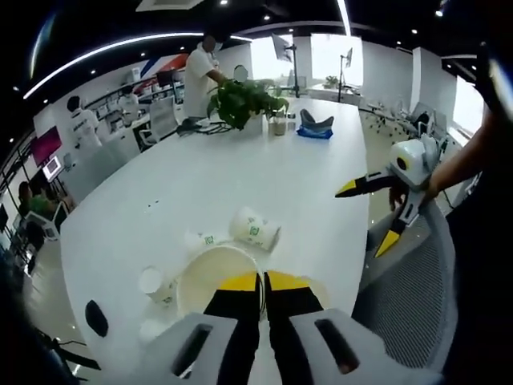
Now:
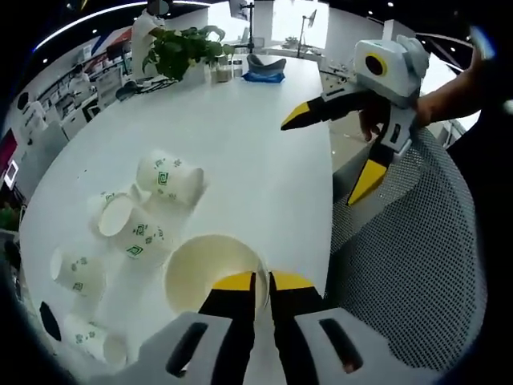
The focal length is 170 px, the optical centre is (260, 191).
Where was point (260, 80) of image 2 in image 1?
[311, 136]
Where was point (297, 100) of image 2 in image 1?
[344, 160]
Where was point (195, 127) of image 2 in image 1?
[263, 183]
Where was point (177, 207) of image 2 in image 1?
[258, 250]
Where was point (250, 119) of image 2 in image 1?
[308, 180]
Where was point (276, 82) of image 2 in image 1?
[325, 138]
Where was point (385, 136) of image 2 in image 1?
[402, 213]
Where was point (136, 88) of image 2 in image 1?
[195, 126]
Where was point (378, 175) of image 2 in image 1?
[391, 241]
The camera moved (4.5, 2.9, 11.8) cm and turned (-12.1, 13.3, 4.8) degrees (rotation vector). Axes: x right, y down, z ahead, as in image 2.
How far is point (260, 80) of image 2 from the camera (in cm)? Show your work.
In image 1: (311, 136)
Lens distortion: too large to triangulate
Estimated depth ≈ 59.6 cm
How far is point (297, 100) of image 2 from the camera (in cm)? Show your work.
In image 1: (344, 160)
Lens distortion: too large to triangulate
Estimated depth ≈ 48.3 cm
